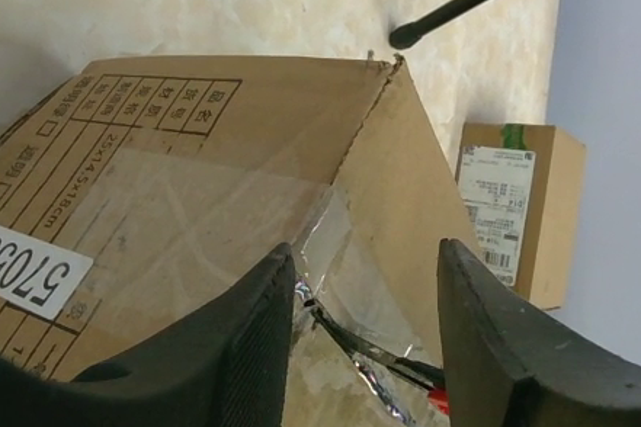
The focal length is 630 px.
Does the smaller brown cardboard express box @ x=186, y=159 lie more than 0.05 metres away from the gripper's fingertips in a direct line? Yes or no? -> Yes.
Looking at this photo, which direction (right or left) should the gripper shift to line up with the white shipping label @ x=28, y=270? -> Left.
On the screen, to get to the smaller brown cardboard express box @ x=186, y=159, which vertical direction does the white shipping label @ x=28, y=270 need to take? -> Up.
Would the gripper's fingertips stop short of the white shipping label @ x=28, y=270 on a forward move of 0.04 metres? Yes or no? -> No.
